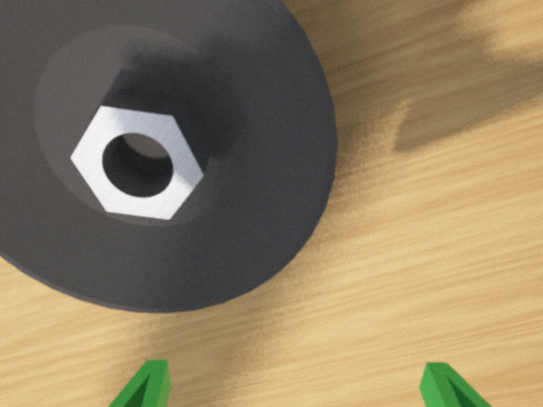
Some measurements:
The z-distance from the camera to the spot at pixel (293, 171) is 0.155 m.
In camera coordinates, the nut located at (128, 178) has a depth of 0.158 m.
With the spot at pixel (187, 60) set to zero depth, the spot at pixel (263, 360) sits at 0.080 m.
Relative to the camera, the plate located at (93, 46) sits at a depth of 0.145 m.
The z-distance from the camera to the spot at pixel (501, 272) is 0.196 m.
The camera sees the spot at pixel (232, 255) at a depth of 0.175 m.
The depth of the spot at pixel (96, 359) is 0.229 m.
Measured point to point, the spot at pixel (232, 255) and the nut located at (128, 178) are 0.050 m apart.
